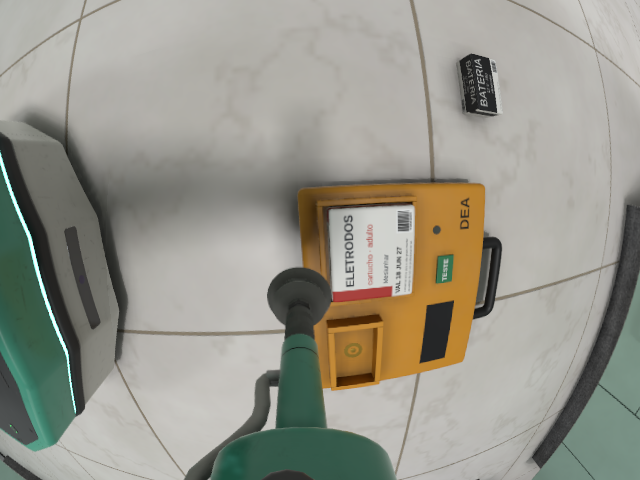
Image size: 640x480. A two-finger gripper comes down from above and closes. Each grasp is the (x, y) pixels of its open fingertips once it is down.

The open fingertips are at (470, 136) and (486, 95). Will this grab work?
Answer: No

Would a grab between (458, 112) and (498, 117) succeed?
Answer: Yes

